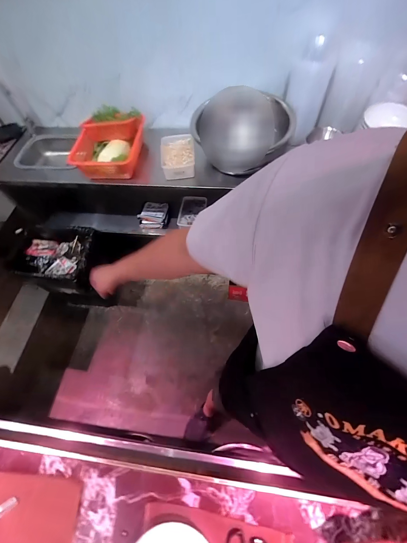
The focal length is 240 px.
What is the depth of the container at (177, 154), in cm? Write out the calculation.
Endpoints: (177, 134), (177, 179)
Physical size: about 18.7 cm
Apparent size = 179 - 134 = 45 px
Depth = focal length * physical size / apparent size = 240 * 18.7 / 45 = 99.7 cm
